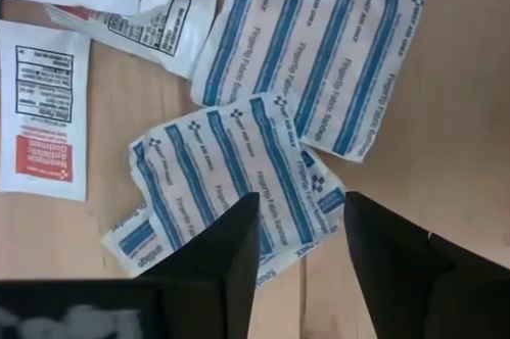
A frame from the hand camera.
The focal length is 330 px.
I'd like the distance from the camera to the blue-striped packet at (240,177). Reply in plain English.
Estimated at 11.9cm.

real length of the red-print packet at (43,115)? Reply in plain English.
close to 6.1cm

